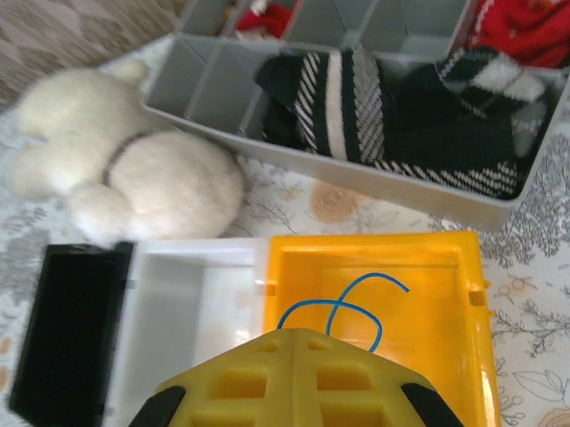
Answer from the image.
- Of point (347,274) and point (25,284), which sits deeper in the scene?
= point (25,284)
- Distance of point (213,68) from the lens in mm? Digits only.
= 295
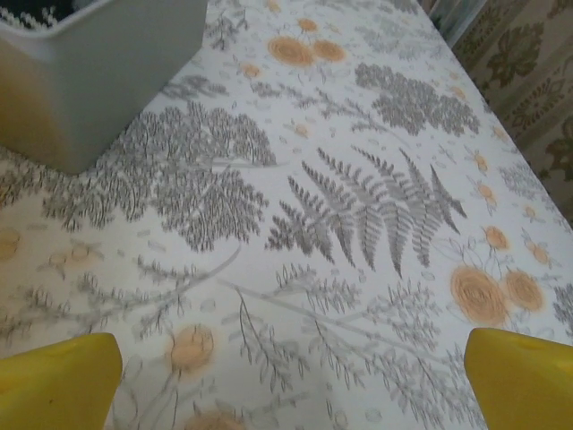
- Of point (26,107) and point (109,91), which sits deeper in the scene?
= point (109,91)
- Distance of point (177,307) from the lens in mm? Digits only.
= 159
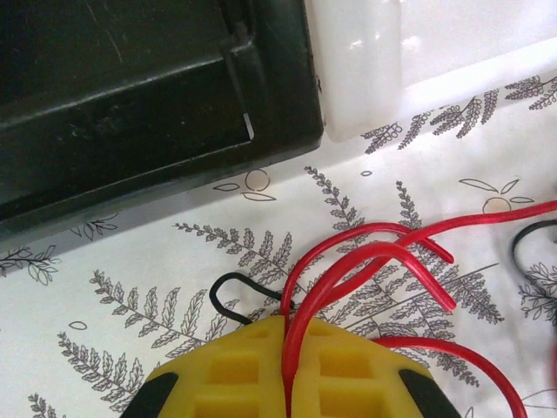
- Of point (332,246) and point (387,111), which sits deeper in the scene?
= point (332,246)
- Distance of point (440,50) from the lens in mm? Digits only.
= 69
